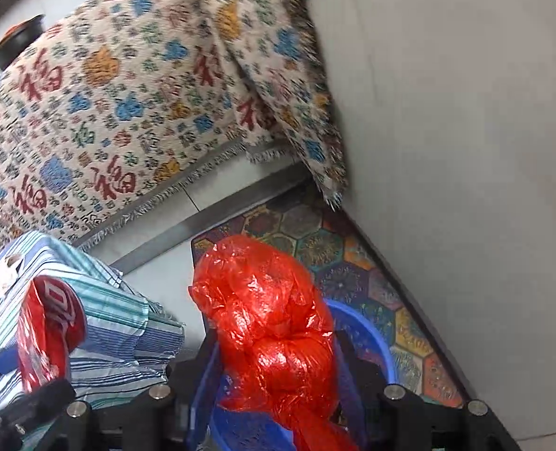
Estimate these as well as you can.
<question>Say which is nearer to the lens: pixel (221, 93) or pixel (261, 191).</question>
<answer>Looking at pixel (221, 93) and pixel (261, 191), the camera sits closer to pixel (221, 93).</answer>
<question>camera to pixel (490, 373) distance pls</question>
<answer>The camera's distance to pixel (490, 373) comes out to 11.8 in.</answer>
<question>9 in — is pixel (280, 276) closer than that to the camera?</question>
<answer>Yes.</answer>
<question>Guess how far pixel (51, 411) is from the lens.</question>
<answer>The z-distance from the camera to pixel (51, 411) is 2.9 in.</answer>
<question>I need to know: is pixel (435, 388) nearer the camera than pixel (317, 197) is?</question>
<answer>Yes.</answer>
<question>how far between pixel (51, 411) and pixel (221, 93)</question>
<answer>The distance of pixel (51, 411) from pixel (221, 93) is about 29.1 in.</answer>
